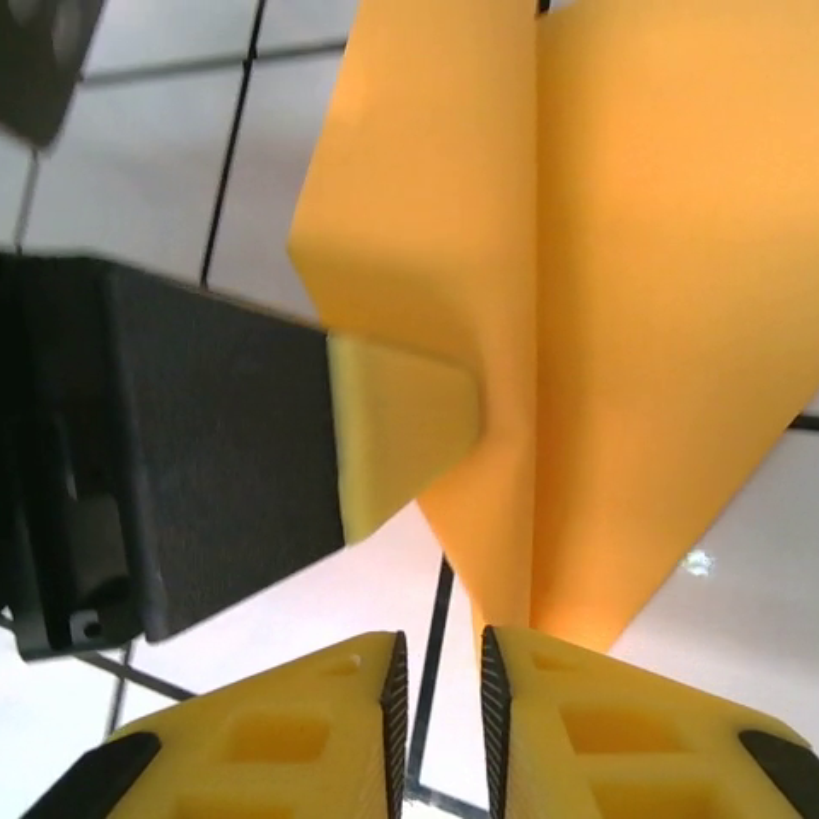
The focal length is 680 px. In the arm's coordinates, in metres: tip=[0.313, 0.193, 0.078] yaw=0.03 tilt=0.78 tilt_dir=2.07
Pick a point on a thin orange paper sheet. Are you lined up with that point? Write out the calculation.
Thin orange paper sheet: at (596, 203)
Spot straight below the gripper: (567, 624)
Gap right in the picture: about 0.014 m
Gap up in the picture: about 0.100 m
Picture right, in the arm's axes = (cos(yaw), sin(yaw)) = (cos(0.03), sin(0.03)) = (1.000, 0.030)
Picture up, in the arm's axes = (-sin(yaw), cos(yaw)) = (-0.030, 1.000)
Move = gap right * picture right + gap up * picture up = 0.014 * (1.000, 0.030) + 0.100 * (-0.030, 1.000) = (0.011, 0.100) m
New position = tip + move = (0.313, 0.193) + (0.011, 0.100) = (0.324, 0.293) m
Length of the move = sqrt(0.011^2 + 0.100^2) = 0.101 m
Lined up (within 0.02 m)? 0.101 >= 0.02, so no
